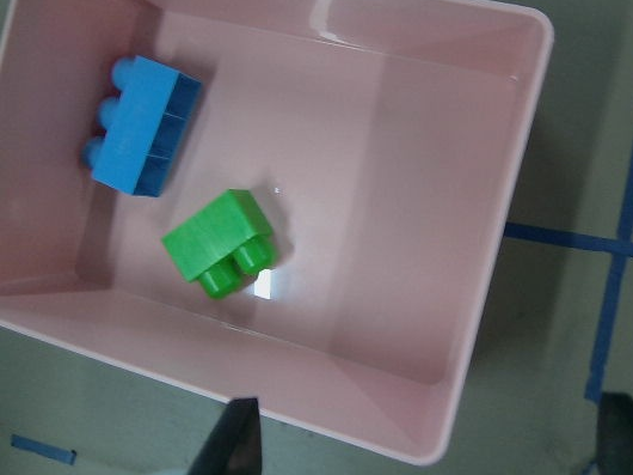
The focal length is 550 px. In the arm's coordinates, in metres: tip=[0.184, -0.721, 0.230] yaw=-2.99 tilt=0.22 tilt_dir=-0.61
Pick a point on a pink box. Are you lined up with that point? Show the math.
Pink box: pixel (367, 105)
Where the gripper would land: (456, 312)
Offset right in the image: about -0.058 m
Offset up in the image: about 0.143 m
Image right, in the arm's axes = (cos(yaw), sin(yaw)) = (cos(-2.99), sin(-2.99)) = (-0.989, -0.151)
Image up, in the arm's axes = (-sin(yaw), cos(yaw)) = (0.151, -0.989)
Move = offset right * image right + offset up * image up = -0.058 * (-0.989, -0.151) + 0.143 * (0.151, -0.989) = (0.079, -0.133) m
New position = tip + move = (0.184, -0.721) + (0.079, -0.133) = (0.263, -0.854) m
Length of the move = sqrt(0.079^2 + (-0.133)^2) = 0.155 m
Lined up (within 0.02 m)? 0.155 >= 0.02, so no
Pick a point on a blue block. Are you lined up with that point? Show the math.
Blue block: pixel (145, 122)
Where the gripper would land: (456, 312)
Offset right in the image: about -0.208 m
Offset up in the image: about 0.133 m
Image right, in the arm's axes = (cos(yaw), sin(yaw)) = (cos(-2.99), sin(-2.99)) = (-0.989, -0.151)
Image up, in the arm's axes = (-sin(yaw), cos(yaw)) = (0.151, -0.989)
Move = offset right * image right + offset up * image up = -0.208 * (-0.989, -0.151) + 0.133 * (0.151, -0.989) = (0.226, -0.100) m
New position = tip + move = (0.184, -0.721) + (0.226, -0.100) = (0.410, -0.821) m
Length of the move = sqrt(0.226^2 + (-0.100)^2) = 0.247 m
Lined up (within 0.02 m)? 0.247 >= 0.02, so no
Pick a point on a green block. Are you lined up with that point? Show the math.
Green block: pixel (221, 243)
Where the gripper would land: (456, 312)
Offset right in the image: about -0.153 m
Offset up in the image: about 0.049 m
Image right, in the arm's axes = (cos(yaw), sin(yaw)) = (cos(-2.99), sin(-2.99)) = (-0.989, -0.151)
Image up, in the arm's axes = (-sin(yaw), cos(yaw)) = (0.151, -0.989)
Move = offset right * image right + offset up * image up = -0.153 * (-0.989, -0.151) + 0.049 * (0.151, -0.989) = (0.159, -0.025) m
New position = tip + move = (0.184, -0.721) + (0.159, -0.025) = (0.343, -0.746) m
Length of the move = sqrt(0.159^2 + (-0.025)^2) = 0.161 m
Lined up (within 0.02 m)? 0.161 >= 0.02, so no
